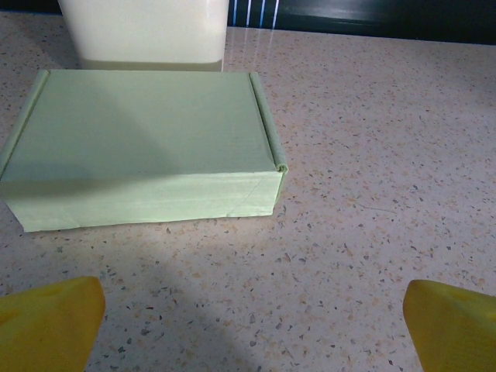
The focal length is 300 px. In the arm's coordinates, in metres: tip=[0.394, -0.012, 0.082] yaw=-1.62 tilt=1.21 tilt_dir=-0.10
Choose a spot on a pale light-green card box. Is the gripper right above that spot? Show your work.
Pale light-green card box: at (107, 147)
Where the gripper would land: (233, 353)
Error right in the picture ≈ -0.077 m
Error up in the picture ≈ 0.088 m
Picture right, in the arm's axes = (cos(yaw), sin(yaw)) = (cos(-1.62), sin(-1.62)) = (-0.049, -0.999)
Picture up, in the arm's axes = (-sin(yaw), cos(yaw)) = (0.999, -0.049)
Move = error right × picture right + error up × picture up = -0.077 × (-0.049, -0.999) + 0.088 × (0.999, -0.049) = (0.092, 0.073) m
Goal = tip + move = (0.394, -0.012) + (0.092, 0.073) = (0.486, 0.061) m
Distance to move = √(0.092² + 0.073²) = 0.117 m
Lined up (within 0.02 m)? 0.117 ≥ 0.02, so no
